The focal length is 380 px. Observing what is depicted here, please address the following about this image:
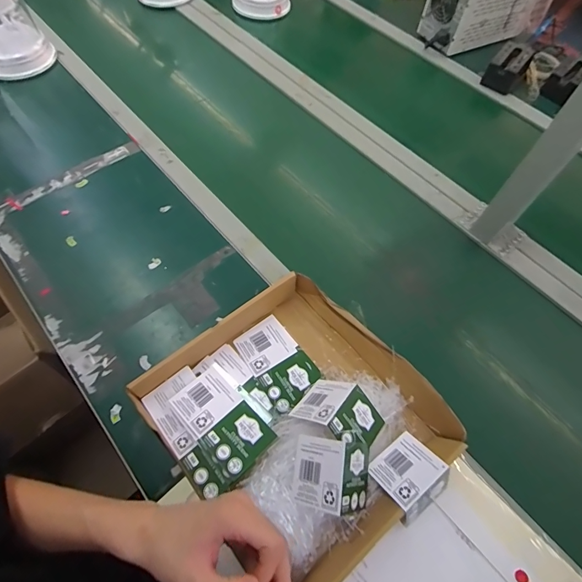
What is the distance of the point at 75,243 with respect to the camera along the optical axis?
0.618m

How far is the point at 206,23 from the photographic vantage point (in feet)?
3.347

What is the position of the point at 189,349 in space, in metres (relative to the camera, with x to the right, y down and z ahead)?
(-0.130, 0.075, 0.484)

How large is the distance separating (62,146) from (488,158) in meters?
0.941

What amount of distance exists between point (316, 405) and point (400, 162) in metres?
0.533

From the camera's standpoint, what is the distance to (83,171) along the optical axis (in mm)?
697

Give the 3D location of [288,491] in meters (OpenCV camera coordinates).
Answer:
(-0.003, 0.226, 0.423)

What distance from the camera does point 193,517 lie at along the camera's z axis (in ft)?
1.011

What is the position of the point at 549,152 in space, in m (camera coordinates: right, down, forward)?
(0.336, -0.180, 0.489)

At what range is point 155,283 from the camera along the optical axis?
588 millimetres

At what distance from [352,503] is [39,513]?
30.4 cm

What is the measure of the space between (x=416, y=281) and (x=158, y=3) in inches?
40.03

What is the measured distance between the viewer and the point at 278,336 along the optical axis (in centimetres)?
54.7

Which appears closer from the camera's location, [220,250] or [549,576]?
[549,576]

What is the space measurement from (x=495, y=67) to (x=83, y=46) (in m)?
1.142

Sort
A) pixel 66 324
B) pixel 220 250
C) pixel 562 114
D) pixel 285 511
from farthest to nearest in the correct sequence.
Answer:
1. pixel 220 250
2. pixel 66 324
3. pixel 562 114
4. pixel 285 511

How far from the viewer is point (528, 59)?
862 millimetres

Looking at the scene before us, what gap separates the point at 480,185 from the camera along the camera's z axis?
3.014 ft

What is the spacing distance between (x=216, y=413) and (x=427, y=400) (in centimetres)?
26.5

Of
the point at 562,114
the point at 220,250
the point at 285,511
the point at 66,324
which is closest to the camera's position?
the point at 285,511

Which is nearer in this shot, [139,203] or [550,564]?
[550,564]

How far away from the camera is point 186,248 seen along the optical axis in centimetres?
62.4
